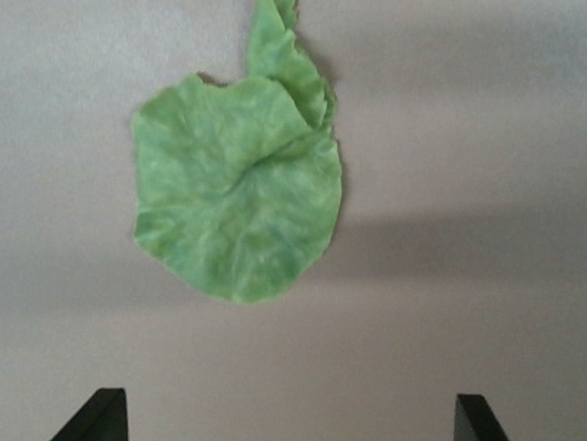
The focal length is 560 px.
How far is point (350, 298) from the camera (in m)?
0.292
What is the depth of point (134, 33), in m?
0.259
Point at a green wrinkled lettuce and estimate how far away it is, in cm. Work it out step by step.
Position in the image: (238, 164)
Edges: (137, 146), (335, 141)
Span in the image = √((335 − 137)² + (146 − 141)²) = 198 px
Actual span ≈ 9.6 cm
Distance = focal length × actual span ÷ span in the image = 560 × 9.6 ÷ 198 = 27.2 cm
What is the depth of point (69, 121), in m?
0.271
